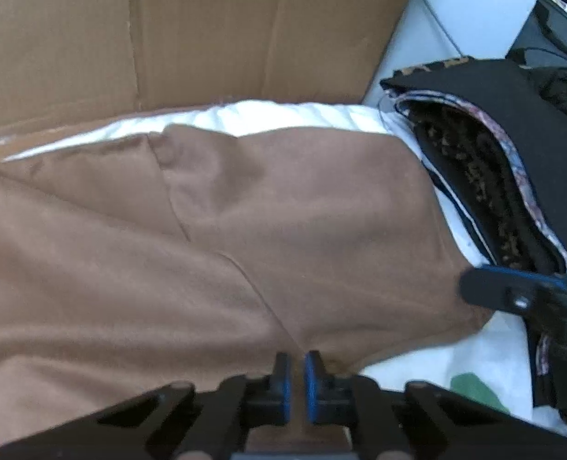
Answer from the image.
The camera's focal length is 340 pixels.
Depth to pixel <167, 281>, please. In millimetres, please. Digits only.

192

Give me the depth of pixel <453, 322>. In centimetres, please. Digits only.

19.7

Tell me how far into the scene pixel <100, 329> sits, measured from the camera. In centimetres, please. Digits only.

16.4

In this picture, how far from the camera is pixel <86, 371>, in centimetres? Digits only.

14.7

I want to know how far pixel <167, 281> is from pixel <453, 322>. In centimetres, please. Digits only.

18.3

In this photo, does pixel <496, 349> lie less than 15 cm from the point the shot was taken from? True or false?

False

